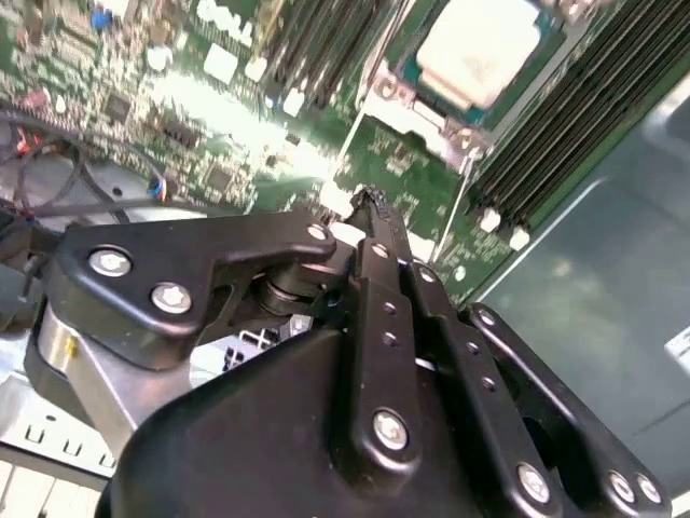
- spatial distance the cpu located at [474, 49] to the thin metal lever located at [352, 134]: 6.8 cm
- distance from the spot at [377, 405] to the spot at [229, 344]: 13.4 cm
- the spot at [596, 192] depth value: 21.5 cm
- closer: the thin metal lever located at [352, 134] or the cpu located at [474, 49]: the cpu
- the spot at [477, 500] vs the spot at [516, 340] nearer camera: the spot at [477, 500]
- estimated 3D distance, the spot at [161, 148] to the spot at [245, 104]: 5.1 cm
